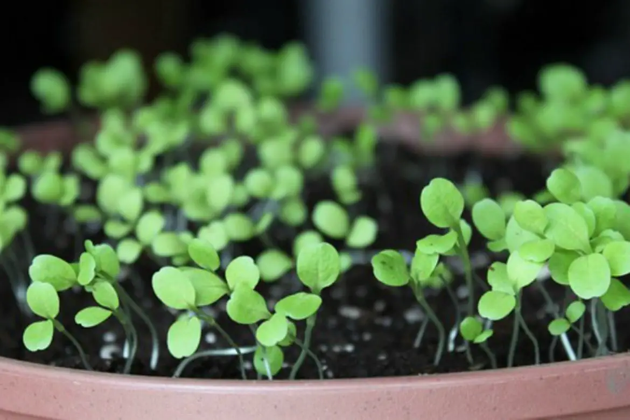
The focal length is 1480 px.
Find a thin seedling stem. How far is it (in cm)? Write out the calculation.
Position in the image: (305, 347)
Opposite edges: (292, 379), (315, 314)
Size in pixels = sqrt((315 - 292)^2 + (379 - 314)^2) = 69 px
Actual size: about 1.5 cm
Distance from the camera = focal length * actual size / size in pixels = 1480 * 1.5 / 69 = 32.2 cm
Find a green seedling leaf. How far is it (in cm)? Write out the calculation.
Position in the image: (318, 266)
Opposite edges: (313, 292), (323, 242)
Size in pixels = sqrt((323 - 313)^2 + (292 - 242)^2) = 51 px
Actual size: about 1.1 cm
Distance from the camera = focal length * actual size / size in pixels = 1480 * 1.1 / 51 = 31.9 cm
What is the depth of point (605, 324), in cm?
34.9
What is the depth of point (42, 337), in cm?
32.6
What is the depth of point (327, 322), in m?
0.396
